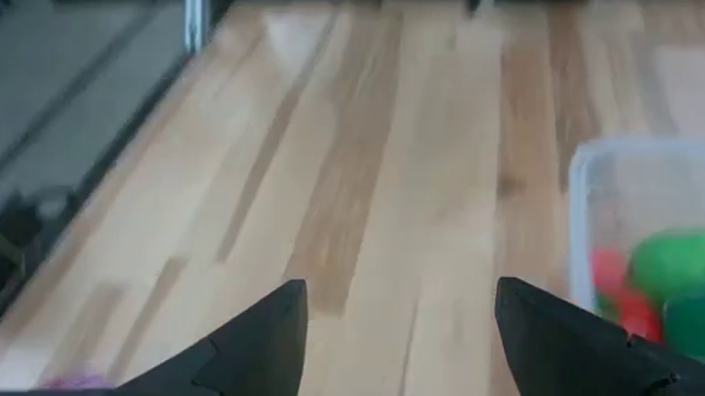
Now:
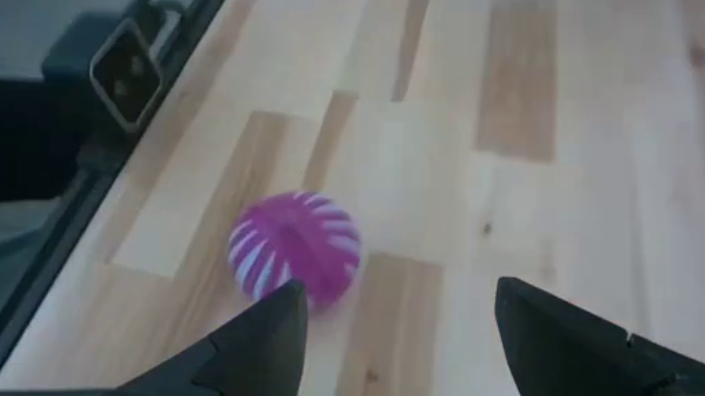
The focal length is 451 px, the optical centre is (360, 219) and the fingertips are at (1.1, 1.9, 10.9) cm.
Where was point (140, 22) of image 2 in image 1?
out of view
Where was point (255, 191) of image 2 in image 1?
[81, 356]
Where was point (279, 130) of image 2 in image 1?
[116, 298]
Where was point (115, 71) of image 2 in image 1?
out of view
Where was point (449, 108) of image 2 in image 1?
[263, 261]
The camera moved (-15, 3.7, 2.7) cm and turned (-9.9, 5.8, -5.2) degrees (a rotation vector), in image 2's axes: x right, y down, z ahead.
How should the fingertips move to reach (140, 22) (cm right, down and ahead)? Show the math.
Match in image 1: out of view, so can't triangulate
Depth by eye ≈ 24.2 cm
Right of the camera ≈ -12.0 cm
Down from the camera ≈ -10.7 cm
Offset = (right, down, depth) − fingertips = (-12.0, -10.7, 24.2) − (1.1, 1.9, 10.9) = (-13.1, -12.6, 13.3) cm
Between the fingers? no
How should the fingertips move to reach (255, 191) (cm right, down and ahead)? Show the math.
Match in image 1: (81, 356)
Lens distortion: small
Corrected for the turn = (81, 356) rotated by (9.9, -5.8, 5.2) degrees = (16, 253)
Shift in x = 16 − 255 = -239 px
Pixels from centre = 16 − 360 = -344 px
Depth = (focal length × move right − pixels from centre × move ahead) ÷ shift = (451 × (-15) − (-344) × 2.7) ÷ (-239) = (-6765 − (-928.8)) ÷ (-239) = -5836.2 ÷ (-239) = 24.4 cm
Right of the camera = (x − centre x) × depth ÷ focal length = (255 − 360) × 24.4 ÷ 451 = -5.7 cm
Down from the camera = (y − centre y) × depth ÷ focal length = (191 − 219) × 24.4 ÷ 451 = -1.5 cm
Offset = (right, down, depth) − fingertips = (-5.7, -1.5, 24.4) − (1.1, 1.9, 10.9) = (-6.8, -3.4, 13.5) cm
Between the fingers? no
